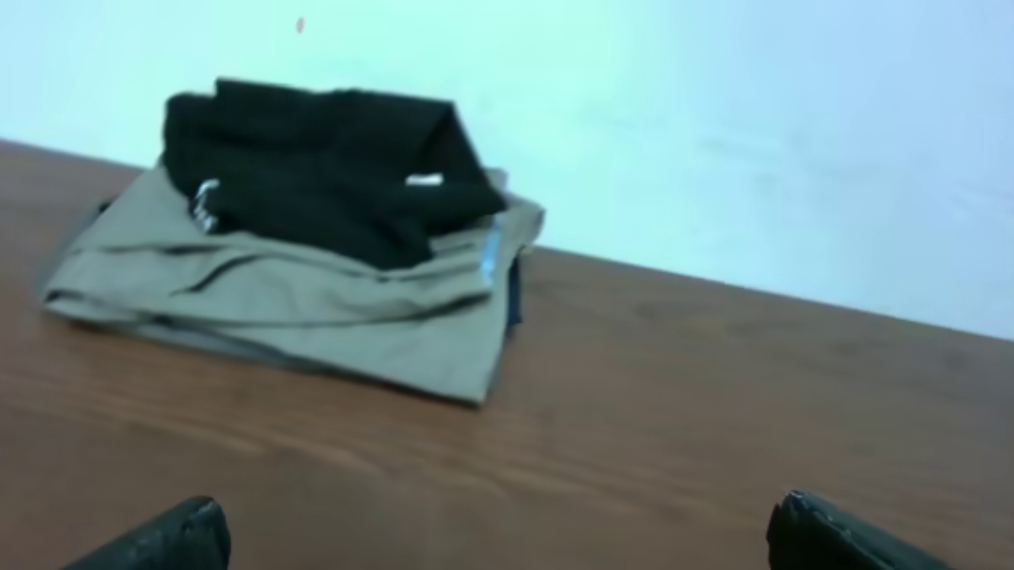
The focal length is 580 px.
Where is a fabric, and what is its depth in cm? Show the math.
Pixel: (404, 325)
Opposite edges: (99, 217), (508, 301)
Apparent size = sqrt((508 - 99)**2 + (301 - 217)**2) = 418 px
Actual size ~ 25.8 cm
Depth = focal length * actual size / apparent size = 580 * 25.8 / 418 = 35.8 cm
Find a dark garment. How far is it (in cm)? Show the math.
Pixel: (309, 157)
Opposite edges: (165, 155), (500, 195)
Apparent size = sqrt((500 - 165)**2 + (195 - 155)**2) = 337 px
Actual size ~ 23.6 cm
Depth = focal length * actual size / apparent size = 580 * 23.6 / 337 = 40.6 cm
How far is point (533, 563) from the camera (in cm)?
28.7
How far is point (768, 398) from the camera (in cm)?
46.0
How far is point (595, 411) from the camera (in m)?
0.401
